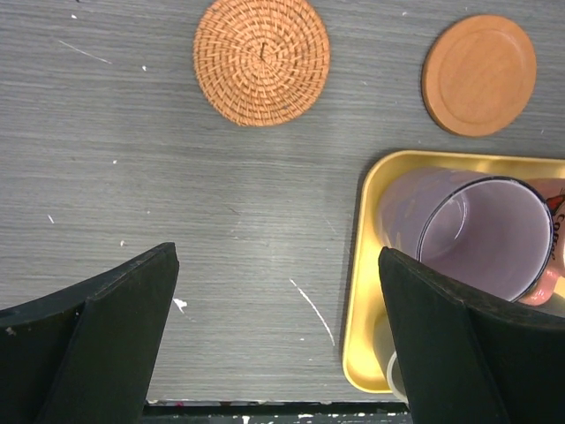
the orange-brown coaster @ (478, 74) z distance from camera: 26 cm
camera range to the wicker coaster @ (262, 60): 25 cm
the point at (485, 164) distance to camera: 28 cm
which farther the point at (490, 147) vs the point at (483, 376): the point at (490, 147)
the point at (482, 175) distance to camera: 20 cm
